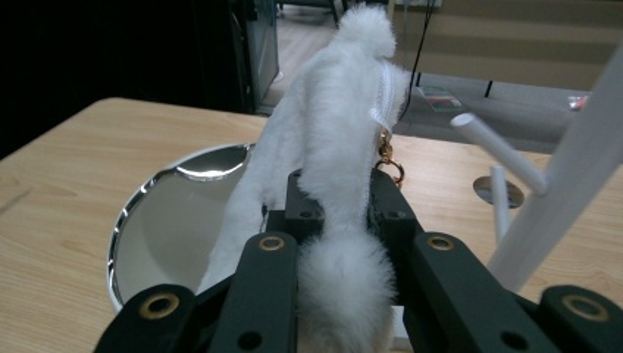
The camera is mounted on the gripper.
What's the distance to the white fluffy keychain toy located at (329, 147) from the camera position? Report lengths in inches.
Its depth is about 4.0 inches.

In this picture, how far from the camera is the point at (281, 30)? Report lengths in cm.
Close to 288.8 centimeters.

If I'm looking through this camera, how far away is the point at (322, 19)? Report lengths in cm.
321.8 centimeters, roughly.

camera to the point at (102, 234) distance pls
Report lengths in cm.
The camera is 28.7 centimeters from the point at (102, 234).

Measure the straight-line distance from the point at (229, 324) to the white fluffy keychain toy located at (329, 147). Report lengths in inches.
About 2.4 inches, straight-line.

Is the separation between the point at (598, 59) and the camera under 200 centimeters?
yes

